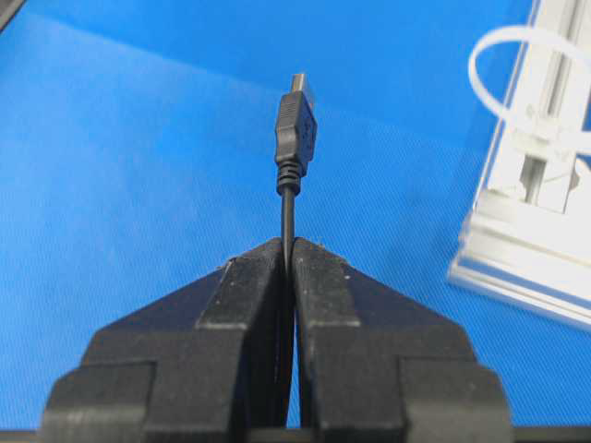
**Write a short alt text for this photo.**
A dark gripper and a black cable connector with a metal tip over a blue surface, with a white plastic object to the right.

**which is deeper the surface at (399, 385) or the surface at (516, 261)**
the surface at (516, 261)

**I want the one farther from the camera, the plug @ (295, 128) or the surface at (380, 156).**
the surface at (380, 156)

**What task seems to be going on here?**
The gripper seems to be holding a cable by its connector end, perhaps to move it or plug it in.

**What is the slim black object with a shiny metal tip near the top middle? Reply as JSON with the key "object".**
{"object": "cable connector"}

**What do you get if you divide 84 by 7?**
Dividing 84 by 7 gives 12.

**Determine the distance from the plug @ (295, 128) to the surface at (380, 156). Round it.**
10cm

